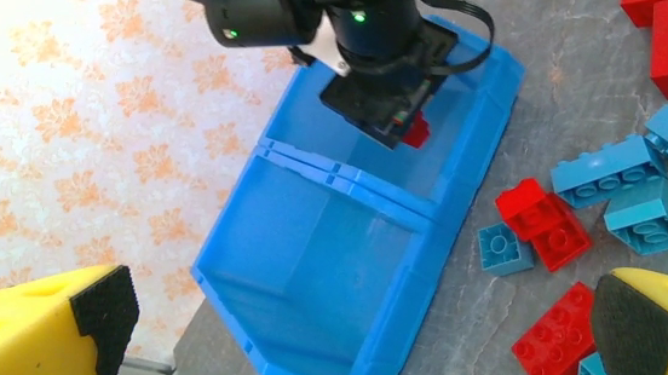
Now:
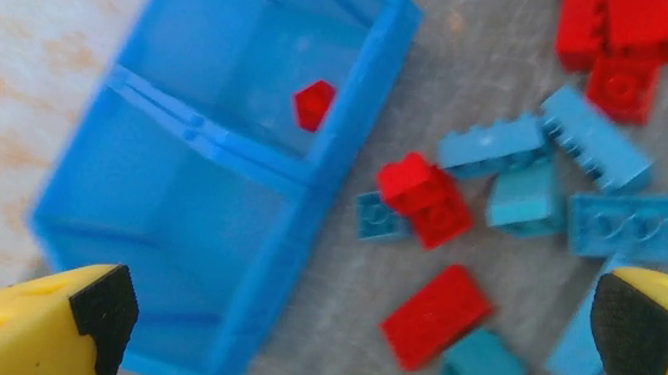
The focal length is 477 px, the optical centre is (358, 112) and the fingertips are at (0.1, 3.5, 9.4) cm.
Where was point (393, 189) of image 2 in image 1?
[512, 210]
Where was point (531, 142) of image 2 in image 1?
[641, 157]
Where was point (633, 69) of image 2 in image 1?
out of view
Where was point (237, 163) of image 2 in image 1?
[370, 197]
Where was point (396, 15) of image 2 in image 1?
[499, 68]
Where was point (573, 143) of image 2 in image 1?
out of view
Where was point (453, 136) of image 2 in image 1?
[564, 163]
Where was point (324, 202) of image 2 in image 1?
[448, 241]
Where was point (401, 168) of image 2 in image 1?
[517, 192]
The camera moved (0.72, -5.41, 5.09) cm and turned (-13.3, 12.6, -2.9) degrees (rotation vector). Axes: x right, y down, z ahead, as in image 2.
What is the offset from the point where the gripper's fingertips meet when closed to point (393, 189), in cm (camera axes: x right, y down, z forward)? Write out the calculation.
Match in image 1: (512, 210)
Lens distortion: small
With the camera's turn undone = (512, 210) rotated by (13.3, -12.6, 2.9) degrees = (398, 100)
Shift in y = 100 - 189 = -89 px
Pixels from centre = 100 - 112 = -12 px
Depth = (focal length * move down - pixels from centre * move ahead) / shift = (477 * (-5.41) - (-12) * 5.09) / (-89) = (-2580.57 - (-61.08)) / (-89) = -2519.49 / (-89) = 28.3 cm
Right of the camera = (x - centre x) * depth / focal length = (393 - 358) * 28.3 / 477 = 2.1 cm
Down from the camera = (y - centre y) * depth / focal length = (189 - 112) * 28.3 / 477 = 4.6 cm
Offset = (right, down, depth) - fingertips = (2.1, 4.6, 28.3) - (0.1, 3.5, 9.4) = (2.0, 1.1, 18.9) cm
Between the fingers? no
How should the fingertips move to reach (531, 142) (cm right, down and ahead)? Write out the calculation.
Match in image 1: (641, 157)
Lens distortion: small
With the camera's turn undone = (641, 157) rotated by (13.3, -12.6, 2.9) degrees = (514, 57)
Shift in y = 57 - 142 = -85 px
Pixels from centre = 57 - 112 = -55 px
Depth = (focal length * move down - pixels from centre * move ahead) / shift = (477 * (-5.41) - (-55) * 5.09) / (-85) = (-2580.57 - (-279.95)) / (-85) = -2300.62 / (-85) = 27.1 cm
Right of the camera = (x - centre x) * depth / focal length = (531 - 358) * 27.1 / 477 = 9.8 cm
Down from the camera = (y - centre y) * depth / focal length = (142 - 112) * 27.1 / 477 = 1.7 cm
Offset = (right, down, depth) - fingertips = (9.8, 1.7, 27.1) - (0.1, 3.5, 9.4) = (9.7, -1.8, 17.7) cm
Between the fingers? no
